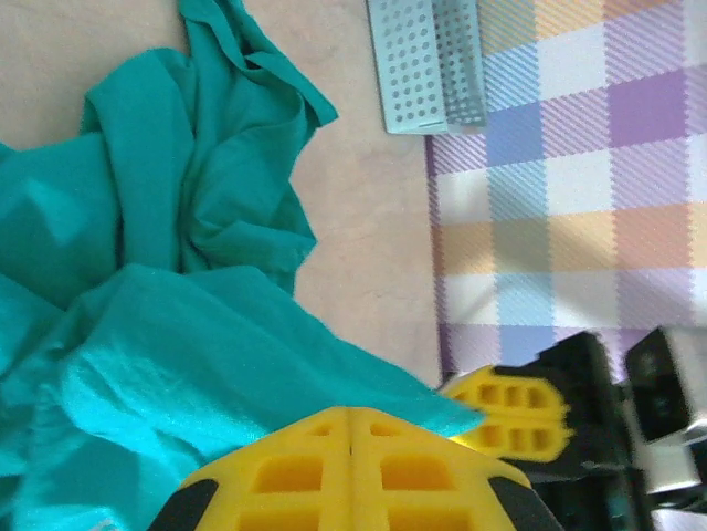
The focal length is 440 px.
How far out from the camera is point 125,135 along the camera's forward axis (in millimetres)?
226

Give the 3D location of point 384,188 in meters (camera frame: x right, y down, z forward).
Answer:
(0.049, -0.102, 0.566)

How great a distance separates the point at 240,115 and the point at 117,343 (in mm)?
196

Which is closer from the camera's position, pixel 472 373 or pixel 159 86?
pixel 472 373

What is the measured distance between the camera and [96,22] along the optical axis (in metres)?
0.258

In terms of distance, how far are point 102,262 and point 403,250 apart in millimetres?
438

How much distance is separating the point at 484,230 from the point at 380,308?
28.6 centimetres

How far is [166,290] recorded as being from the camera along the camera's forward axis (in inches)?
6.87

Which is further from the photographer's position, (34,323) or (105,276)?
(105,276)

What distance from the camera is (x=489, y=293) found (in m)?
0.734

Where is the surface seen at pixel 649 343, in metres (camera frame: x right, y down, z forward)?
(0.133, 0.034, 0.190)

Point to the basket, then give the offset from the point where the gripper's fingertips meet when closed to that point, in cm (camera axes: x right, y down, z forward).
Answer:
(430, 61), offset (9.6, -27.6, 41.3)

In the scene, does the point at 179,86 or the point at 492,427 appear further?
the point at 179,86

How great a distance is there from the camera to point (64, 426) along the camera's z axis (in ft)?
0.673

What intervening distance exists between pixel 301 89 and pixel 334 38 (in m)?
0.206

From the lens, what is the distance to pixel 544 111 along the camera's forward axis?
2.159ft

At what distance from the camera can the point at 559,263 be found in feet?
2.207

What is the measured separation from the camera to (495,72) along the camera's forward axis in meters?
0.687

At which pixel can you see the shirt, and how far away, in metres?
[167, 365], 0.162 metres
